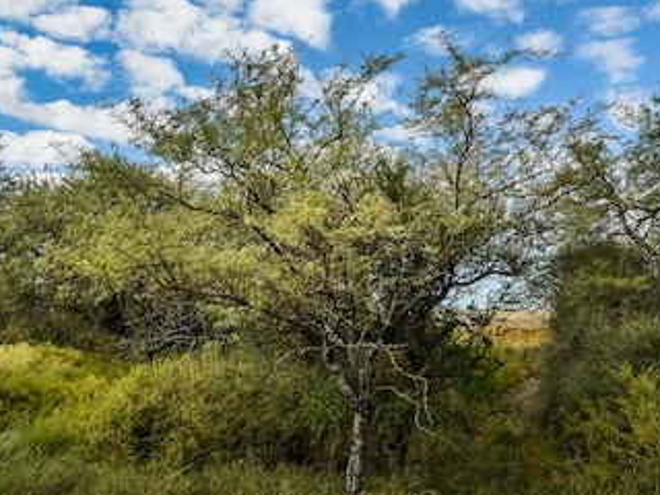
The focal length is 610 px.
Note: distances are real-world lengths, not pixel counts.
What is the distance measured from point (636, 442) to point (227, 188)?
5337 mm

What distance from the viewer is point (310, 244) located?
597cm

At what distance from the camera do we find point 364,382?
658cm

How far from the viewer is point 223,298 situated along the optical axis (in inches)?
252

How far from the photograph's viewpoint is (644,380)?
278 inches

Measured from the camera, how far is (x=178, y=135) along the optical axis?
20.6ft

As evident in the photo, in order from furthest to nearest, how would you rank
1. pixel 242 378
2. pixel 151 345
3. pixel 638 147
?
pixel 638 147
pixel 242 378
pixel 151 345

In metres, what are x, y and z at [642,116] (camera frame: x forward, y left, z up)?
(11.33, -5.59, 2.34)

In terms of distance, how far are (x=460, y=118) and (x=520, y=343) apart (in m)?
11.9

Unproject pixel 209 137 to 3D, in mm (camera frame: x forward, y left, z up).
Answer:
(6189, 1249, 1128)

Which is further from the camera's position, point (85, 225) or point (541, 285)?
point (541, 285)

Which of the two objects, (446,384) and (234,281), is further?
(446,384)

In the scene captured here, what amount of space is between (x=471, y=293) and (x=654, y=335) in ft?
11.6

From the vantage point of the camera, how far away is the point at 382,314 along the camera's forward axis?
246 inches

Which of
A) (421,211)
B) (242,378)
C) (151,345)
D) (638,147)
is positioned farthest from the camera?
(638,147)

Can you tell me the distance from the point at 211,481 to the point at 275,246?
300 cm

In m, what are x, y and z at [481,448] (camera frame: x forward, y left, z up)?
(9.10, -2.24, -3.01)

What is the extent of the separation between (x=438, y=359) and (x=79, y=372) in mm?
7631

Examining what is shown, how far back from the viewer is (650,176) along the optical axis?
10.7 metres

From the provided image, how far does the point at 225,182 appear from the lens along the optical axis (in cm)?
646

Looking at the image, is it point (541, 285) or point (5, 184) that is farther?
point (541, 285)

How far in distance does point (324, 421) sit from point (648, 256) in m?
6.73

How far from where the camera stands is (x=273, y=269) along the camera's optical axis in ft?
19.2
